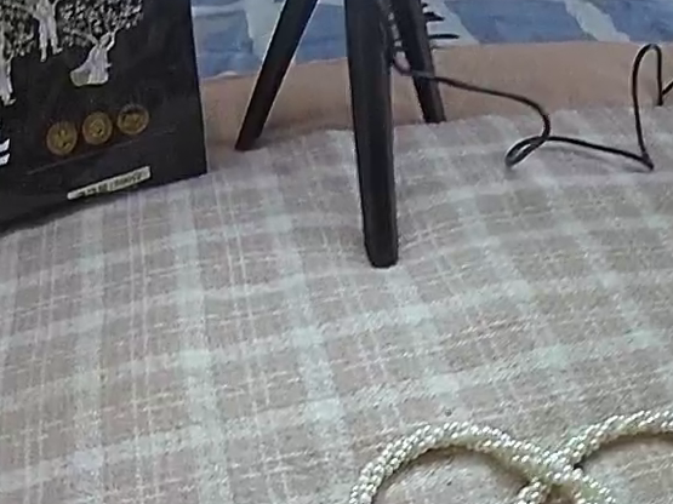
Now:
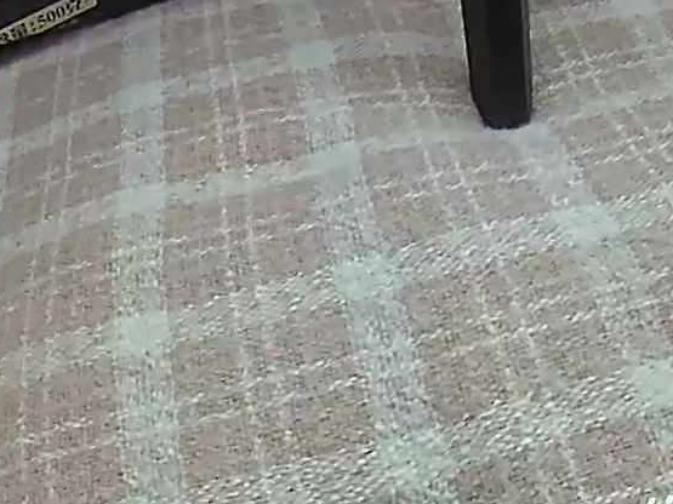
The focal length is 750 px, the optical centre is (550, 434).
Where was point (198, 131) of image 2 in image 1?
[217, 262]
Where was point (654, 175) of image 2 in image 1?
[452, 289]
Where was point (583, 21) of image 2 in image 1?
[430, 205]
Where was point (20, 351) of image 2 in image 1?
[131, 363]
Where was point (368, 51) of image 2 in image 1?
[309, 223]
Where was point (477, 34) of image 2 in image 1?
[367, 216]
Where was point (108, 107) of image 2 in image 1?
[164, 243]
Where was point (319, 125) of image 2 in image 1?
[284, 264]
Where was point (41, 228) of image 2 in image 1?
[133, 304]
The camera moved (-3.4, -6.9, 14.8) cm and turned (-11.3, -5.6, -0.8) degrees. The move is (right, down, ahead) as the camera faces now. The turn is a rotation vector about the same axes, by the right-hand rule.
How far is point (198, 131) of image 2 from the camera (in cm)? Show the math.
In image 1: (217, 262)
Lens distortion: too large to triangulate
Depth ≈ 16.0 cm
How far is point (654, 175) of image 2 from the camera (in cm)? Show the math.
In image 1: (452, 289)
Lens distortion: too large to triangulate
Depth ≈ 16.3 cm
